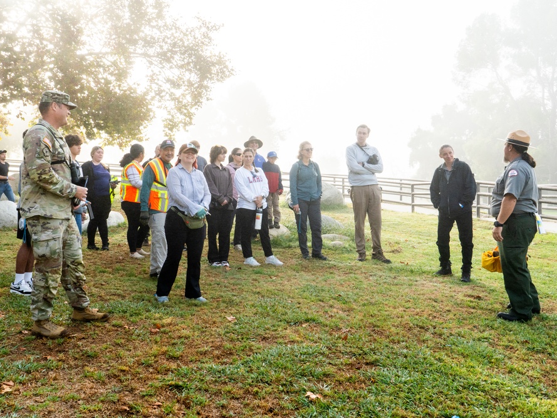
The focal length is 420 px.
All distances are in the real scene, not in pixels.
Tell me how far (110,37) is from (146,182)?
32.8 ft

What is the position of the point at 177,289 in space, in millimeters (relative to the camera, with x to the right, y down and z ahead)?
(-1342, 1075, 5614)

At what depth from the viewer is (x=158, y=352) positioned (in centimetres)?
368

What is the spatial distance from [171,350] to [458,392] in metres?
2.37

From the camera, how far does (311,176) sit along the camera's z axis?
7761mm

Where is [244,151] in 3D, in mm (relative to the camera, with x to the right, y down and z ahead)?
(-560, -943, 6981)

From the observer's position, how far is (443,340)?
409 centimetres

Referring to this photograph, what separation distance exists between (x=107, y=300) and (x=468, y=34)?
135 feet

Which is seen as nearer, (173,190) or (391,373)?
(391,373)

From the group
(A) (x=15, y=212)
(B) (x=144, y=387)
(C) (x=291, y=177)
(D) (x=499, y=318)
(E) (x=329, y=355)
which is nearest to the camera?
(B) (x=144, y=387)

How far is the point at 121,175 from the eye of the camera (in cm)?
724

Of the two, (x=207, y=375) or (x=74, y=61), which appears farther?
(x=74, y=61)

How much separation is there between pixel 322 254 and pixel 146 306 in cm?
433

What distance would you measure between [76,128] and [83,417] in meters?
12.8

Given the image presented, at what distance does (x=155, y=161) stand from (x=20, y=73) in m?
7.87

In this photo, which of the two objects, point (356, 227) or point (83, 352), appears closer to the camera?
point (83, 352)

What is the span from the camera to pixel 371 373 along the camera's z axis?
135 inches

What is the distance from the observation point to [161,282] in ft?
16.4

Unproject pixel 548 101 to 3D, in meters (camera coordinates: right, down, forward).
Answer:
(22.09, -8.82, 34.52)

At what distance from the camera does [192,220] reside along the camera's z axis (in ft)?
15.9

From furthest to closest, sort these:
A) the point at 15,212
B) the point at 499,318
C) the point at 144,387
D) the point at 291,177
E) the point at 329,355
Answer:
the point at 15,212 > the point at 291,177 > the point at 499,318 > the point at 329,355 > the point at 144,387

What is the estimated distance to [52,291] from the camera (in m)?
3.77

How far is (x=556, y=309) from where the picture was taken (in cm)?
505
